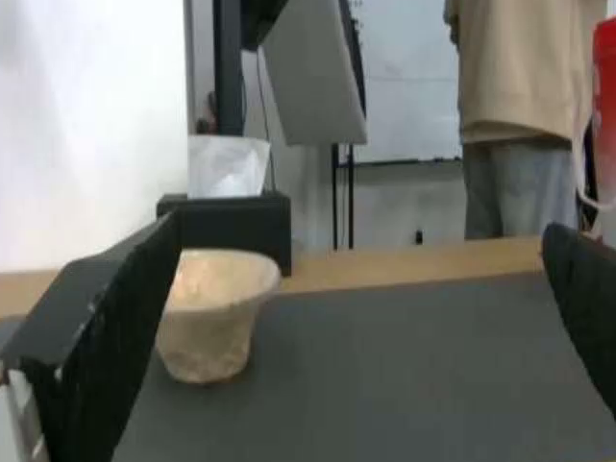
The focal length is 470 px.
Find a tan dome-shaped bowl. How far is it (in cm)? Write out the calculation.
Pixel: (221, 288)
Edge pixels: (195, 383), (236, 251)
Size in pixels = sqrt((236 - 195)^2 + (383 - 251)^2) = 138 px
Physical size ≈ 14.0 cm
Depth = focal length * physical size / size in pixels = 470 * 14.0 / 138 = 47.7 cm
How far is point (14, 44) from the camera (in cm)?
77.2
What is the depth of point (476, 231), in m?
1.426
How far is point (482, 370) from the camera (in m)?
0.439
